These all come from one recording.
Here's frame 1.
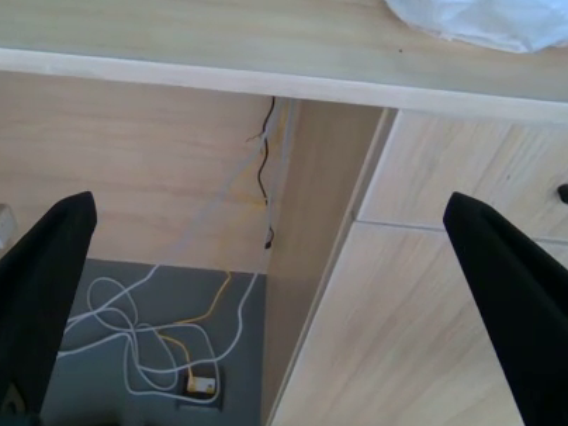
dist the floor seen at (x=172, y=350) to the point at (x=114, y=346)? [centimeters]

14.8 centimetres

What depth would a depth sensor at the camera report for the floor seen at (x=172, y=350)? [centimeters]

117.7 centimetres

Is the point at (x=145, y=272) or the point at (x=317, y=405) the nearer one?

The point at (x=317, y=405)

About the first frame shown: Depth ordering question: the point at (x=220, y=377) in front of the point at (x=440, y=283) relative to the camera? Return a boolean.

False

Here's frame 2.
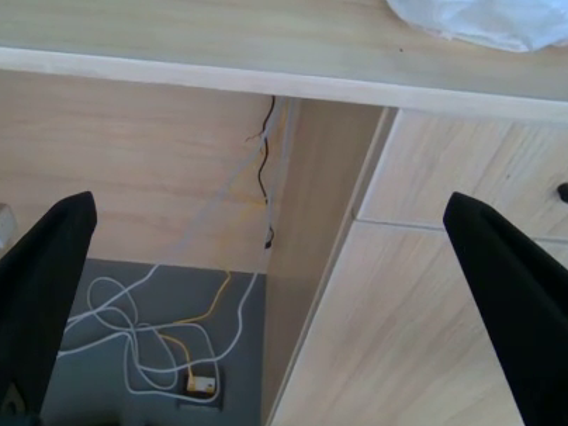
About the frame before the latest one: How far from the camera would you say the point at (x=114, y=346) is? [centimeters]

116.7 centimetres

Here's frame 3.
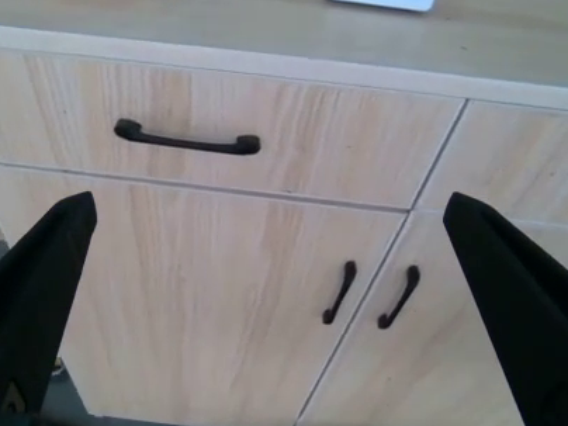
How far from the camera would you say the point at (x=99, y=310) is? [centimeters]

65.4 centimetres

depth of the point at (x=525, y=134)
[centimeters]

41.2 centimetres

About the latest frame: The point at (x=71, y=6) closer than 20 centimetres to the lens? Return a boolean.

False

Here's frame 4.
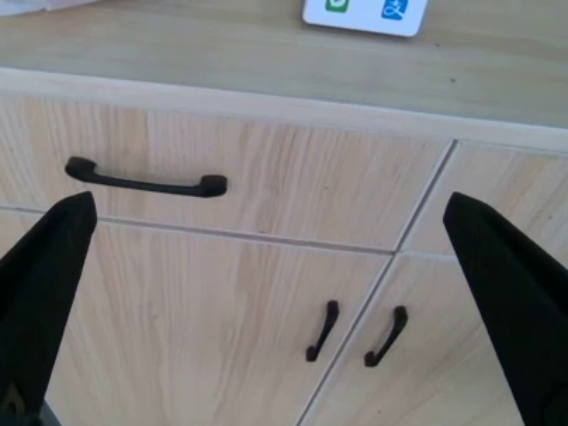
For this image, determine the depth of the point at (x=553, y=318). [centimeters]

9.2 centimetres

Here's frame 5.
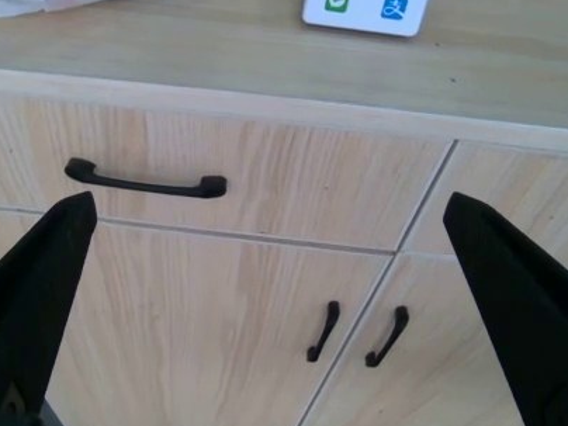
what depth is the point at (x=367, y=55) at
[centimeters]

37.2 centimetres

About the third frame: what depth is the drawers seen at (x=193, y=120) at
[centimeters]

40.4 centimetres

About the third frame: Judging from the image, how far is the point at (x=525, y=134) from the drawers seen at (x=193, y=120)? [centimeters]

27.5 centimetres

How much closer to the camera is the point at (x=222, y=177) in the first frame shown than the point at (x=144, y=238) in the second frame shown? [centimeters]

16.9 centimetres

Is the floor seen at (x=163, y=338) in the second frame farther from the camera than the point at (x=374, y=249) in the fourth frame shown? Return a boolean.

True

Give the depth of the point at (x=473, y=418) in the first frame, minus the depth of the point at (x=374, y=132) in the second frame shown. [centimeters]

43.4 centimetres

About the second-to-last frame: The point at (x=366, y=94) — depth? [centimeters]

33.4 centimetres

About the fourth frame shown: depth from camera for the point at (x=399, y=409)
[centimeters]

70.6 centimetres

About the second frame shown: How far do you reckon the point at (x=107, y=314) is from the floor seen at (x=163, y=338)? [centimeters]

17.0 centimetres

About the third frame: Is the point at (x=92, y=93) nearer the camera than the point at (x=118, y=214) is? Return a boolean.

True

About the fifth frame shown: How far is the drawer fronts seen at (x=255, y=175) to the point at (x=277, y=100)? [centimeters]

6.8 centimetres

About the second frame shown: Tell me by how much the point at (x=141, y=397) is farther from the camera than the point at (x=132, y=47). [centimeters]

76.1 centimetres

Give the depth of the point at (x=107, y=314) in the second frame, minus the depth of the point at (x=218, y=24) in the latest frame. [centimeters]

84.1 centimetres

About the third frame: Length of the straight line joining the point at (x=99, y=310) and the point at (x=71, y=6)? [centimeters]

42.2 centimetres

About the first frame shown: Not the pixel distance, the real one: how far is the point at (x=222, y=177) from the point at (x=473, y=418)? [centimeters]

67.7 centimetres

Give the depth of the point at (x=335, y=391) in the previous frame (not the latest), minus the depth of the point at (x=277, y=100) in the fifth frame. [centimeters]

34.5 centimetres

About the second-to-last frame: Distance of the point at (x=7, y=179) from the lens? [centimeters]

38.0 centimetres

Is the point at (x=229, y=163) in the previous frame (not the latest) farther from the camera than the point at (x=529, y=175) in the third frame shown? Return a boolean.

False

